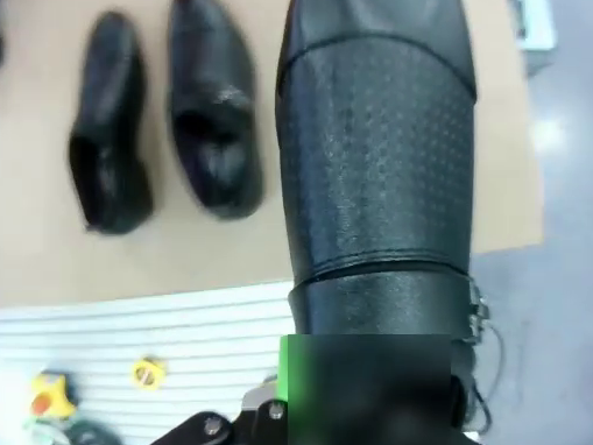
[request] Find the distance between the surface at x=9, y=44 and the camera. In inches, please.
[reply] 19 inches.
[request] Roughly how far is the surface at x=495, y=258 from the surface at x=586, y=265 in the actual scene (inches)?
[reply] 15 inches.
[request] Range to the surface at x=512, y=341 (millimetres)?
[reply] 1368 millimetres.
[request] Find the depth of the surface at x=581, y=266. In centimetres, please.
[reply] 129 centimetres.
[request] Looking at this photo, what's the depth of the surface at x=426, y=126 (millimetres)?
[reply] 122 millimetres.
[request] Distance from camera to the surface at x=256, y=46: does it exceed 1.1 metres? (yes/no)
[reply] No.
